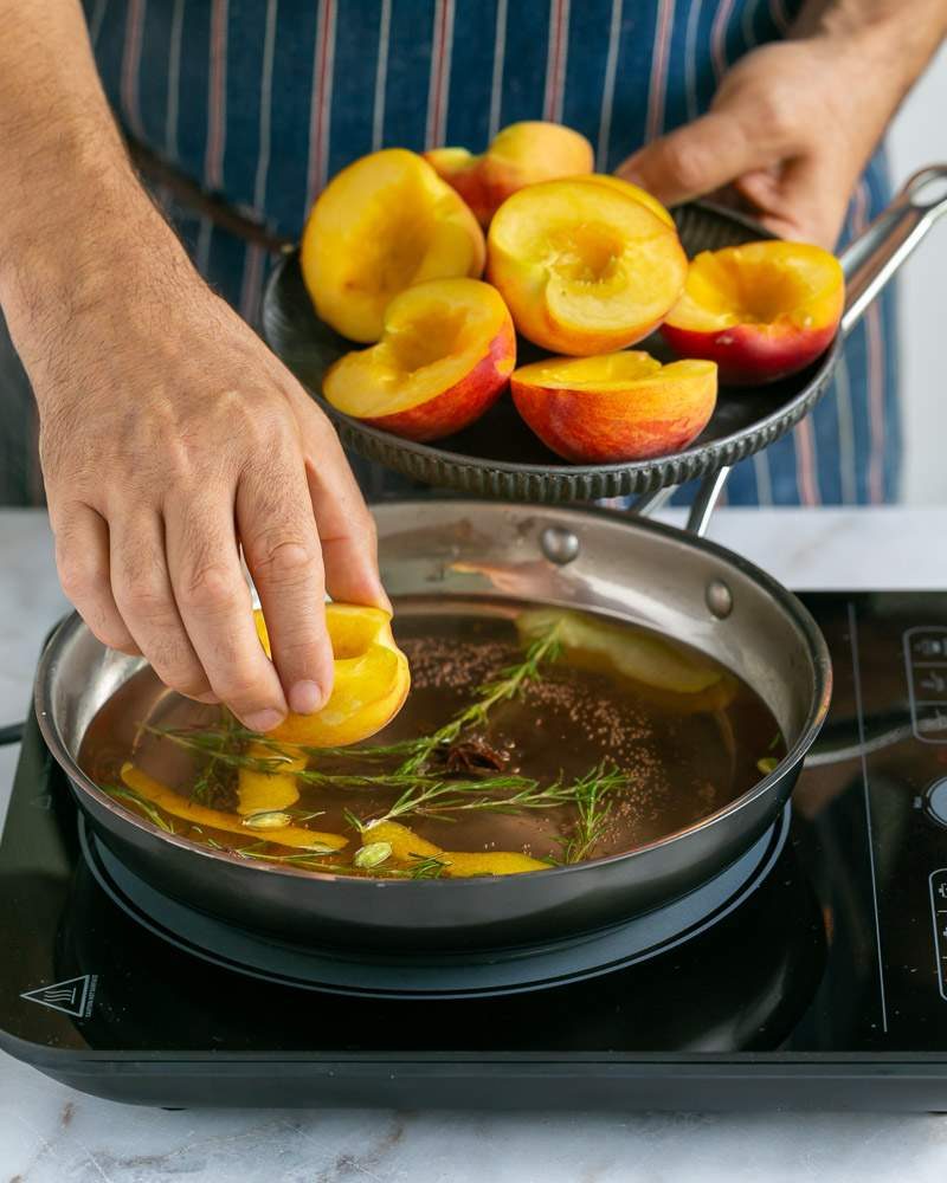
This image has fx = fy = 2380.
The peach half @ [614, 405] is less than 160 centimeters from camera, true?
[a] Yes [b] No
a
What is the depth value of the rosemary sprig @ [379, 751]?
[a] 127.7 centimeters [b] 199.5 centimeters [c] 81.7 centimeters
c
Find the distance between the point at [368, 997] and the camera.
[a] 35.1 centimeters [b] 51.0 centimeters [c] 24.1 centimeters [d] 74.1 centimeters
d
How far is the rosemary sprig @ [379, 751] to the peach half @ [614, 405]?
[a] 9.1 centimeters [b] 14.5 centimeters
b
